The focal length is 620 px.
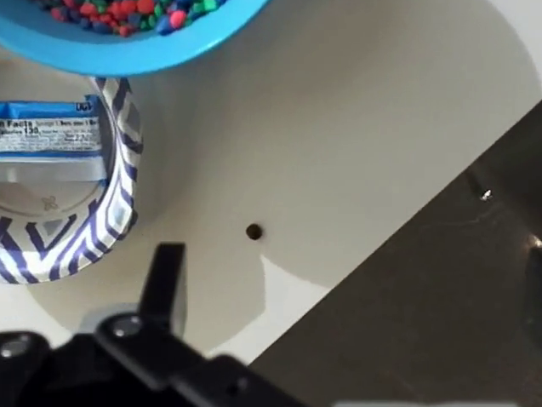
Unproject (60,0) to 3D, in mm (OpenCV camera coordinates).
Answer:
(-96, -92, 278)

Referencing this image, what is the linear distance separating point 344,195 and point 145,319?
241 mm

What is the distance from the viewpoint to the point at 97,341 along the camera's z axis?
0.360ft

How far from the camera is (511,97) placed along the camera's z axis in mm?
325

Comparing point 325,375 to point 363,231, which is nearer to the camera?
point 363,231

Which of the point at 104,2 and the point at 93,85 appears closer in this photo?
the point at 104,2

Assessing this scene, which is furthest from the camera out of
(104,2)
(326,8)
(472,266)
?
(472,266)

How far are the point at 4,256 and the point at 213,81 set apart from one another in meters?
0.150

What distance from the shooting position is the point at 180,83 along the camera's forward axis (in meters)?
0.331

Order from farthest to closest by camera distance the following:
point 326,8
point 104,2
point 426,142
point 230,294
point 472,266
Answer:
point 472,266, point 230,294, point 426,142, point 326,8, point 104,2

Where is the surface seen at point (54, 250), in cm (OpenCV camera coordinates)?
(-12.0, 2.6, 33.7)

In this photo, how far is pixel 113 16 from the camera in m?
0.281

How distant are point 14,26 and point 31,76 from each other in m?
0.067

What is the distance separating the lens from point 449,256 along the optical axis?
1.165 m

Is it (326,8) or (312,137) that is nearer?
(326,8)

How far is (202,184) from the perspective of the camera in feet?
1.147

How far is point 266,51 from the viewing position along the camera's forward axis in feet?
1.060

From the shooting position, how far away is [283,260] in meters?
0.364

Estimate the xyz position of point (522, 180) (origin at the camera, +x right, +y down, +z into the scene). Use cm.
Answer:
(39.6, -3.6, 101.6)

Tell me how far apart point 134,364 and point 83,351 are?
0.016m

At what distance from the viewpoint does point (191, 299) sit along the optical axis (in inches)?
14.79

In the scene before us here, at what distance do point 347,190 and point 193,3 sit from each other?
0.436 feet

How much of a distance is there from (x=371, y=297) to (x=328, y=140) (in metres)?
0.911
